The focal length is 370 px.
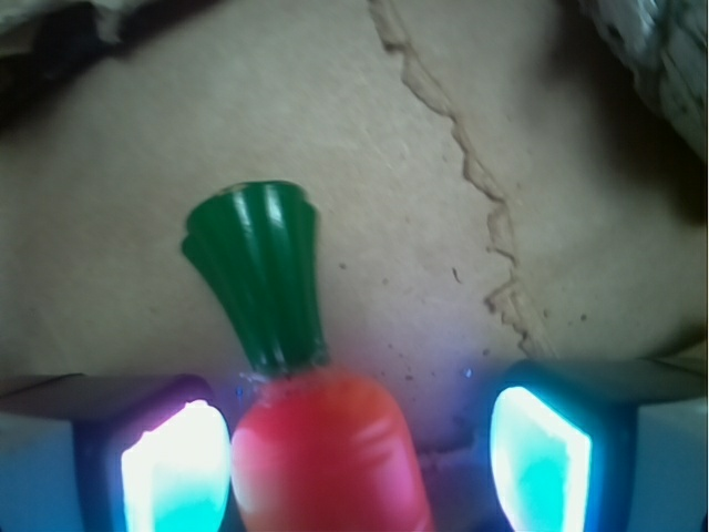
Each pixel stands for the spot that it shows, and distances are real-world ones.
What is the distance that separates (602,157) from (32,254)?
112mm

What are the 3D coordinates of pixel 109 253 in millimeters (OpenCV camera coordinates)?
(-44, -4, 69)

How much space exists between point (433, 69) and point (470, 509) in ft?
0.271

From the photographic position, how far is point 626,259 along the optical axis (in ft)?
0.209

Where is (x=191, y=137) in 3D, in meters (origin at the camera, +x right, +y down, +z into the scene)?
(-0.027, -0.025, 0.067)

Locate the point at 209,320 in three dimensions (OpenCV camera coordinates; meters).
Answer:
(-0.024, 0.009, 0.069)

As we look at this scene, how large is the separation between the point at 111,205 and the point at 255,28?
43 mm

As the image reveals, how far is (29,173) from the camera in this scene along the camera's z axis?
0.069m

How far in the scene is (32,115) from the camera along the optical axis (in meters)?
0.069

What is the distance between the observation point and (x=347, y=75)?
0.066 metres

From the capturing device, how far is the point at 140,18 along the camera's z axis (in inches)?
2.51

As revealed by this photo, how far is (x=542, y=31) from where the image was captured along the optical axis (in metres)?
0.064

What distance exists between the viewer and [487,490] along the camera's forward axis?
6.7cm

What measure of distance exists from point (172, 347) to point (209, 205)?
2.8 centimetres

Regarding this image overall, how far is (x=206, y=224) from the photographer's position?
0.068m

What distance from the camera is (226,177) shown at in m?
0.068

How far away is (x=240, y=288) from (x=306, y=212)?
1.9 cm

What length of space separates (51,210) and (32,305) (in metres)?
0.020
